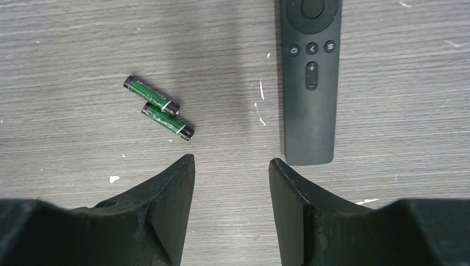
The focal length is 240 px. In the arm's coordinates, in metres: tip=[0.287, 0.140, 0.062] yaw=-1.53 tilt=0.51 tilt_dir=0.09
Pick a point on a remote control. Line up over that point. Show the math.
Remote control: pixel (310, 16)
Where the gripper would land: (234, 131)
Gap right in the picture ≈ 0.049 m
Gap up in the picture ≈ 0.085 m
Picture right, in the arm's axes = (cos(yaw), sin(yaw)) = (cos(-1.53), sin(-1.53)) = (0.041, -0.999)
Picture up, in the arm's axes = (-sin(yaw), cos(yaw)) = (0.999, 0.041)
Move = gap right × picture right + gap up × picture up = 0.049 × (0.041, -0.999) + 0.085 × (0.999, 0.041) = (0.087, -0.045) m
Target = tip + move = (0.287, 0.140) + (0.087, -0.045) = (0.374, 0.095) m
Length of the move = √(0.087² + (-0.045)²) = 0.098 m
Lined up to begin with (within 0.02 m)? 0.098 ≥ 0.02, so no
